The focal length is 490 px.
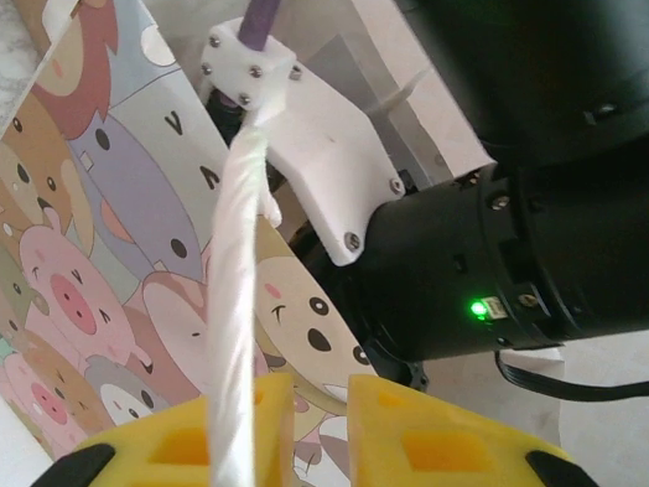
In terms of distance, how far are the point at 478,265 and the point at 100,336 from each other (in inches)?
6.49

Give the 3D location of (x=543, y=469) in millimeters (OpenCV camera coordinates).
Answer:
(27, 28, 60)

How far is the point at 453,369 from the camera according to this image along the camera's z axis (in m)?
0.19

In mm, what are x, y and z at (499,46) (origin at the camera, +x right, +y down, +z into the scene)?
(31, -35, 86)

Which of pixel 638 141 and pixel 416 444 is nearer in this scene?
pixel 416 444

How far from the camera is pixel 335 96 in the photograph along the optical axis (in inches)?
6.71

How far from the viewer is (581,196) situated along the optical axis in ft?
0.36

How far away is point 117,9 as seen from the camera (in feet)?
0.41

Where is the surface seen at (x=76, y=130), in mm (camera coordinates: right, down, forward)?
(-80, -36, 155)

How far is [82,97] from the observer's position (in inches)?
5.78

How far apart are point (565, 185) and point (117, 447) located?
106mm

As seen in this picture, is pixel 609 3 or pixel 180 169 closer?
pixel 609 3

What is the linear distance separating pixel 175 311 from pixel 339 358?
7.4 centimetres

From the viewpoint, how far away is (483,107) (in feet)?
0.32

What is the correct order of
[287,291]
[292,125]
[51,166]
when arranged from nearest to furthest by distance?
1. [287,291]
2. [292,125]
3. [51,166]

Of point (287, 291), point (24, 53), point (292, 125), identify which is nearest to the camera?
point (287, 291)

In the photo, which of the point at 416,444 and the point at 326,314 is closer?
the point at 416,444

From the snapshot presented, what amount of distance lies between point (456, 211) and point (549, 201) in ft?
0.08

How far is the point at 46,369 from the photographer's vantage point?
255mm

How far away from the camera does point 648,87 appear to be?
0.276 ft

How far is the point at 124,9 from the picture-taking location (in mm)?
124

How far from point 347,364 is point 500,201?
0.06 meters

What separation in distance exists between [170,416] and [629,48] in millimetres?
95
